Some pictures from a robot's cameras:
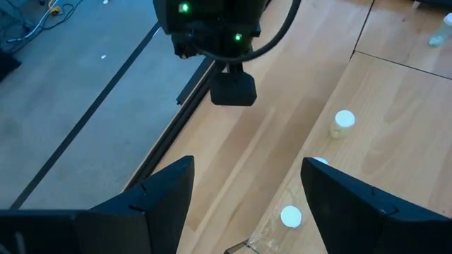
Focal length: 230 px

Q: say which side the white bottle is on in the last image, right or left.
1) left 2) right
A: 2)
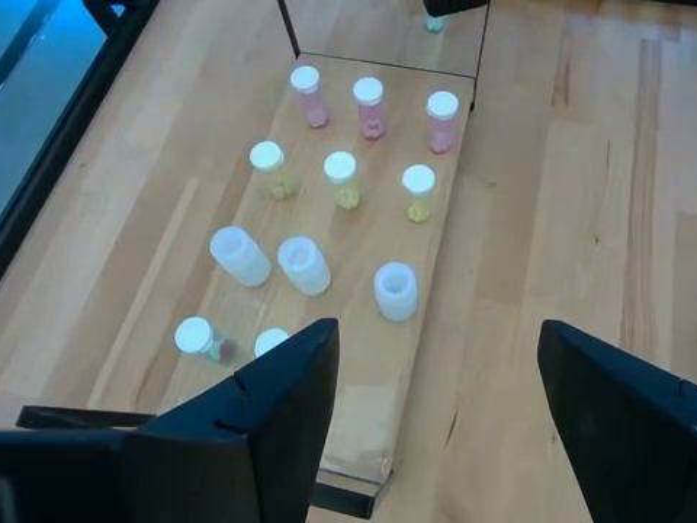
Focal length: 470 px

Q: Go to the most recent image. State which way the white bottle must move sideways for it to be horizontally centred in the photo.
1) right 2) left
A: 1)
